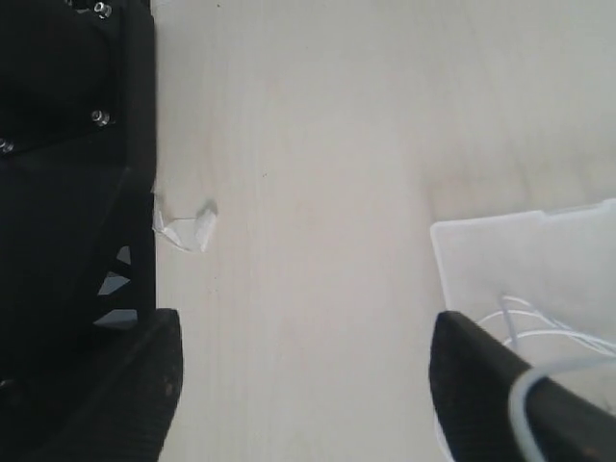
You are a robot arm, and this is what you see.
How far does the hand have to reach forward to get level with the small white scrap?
About 14.5 cm.

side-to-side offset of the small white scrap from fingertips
Left 6.4 cm.

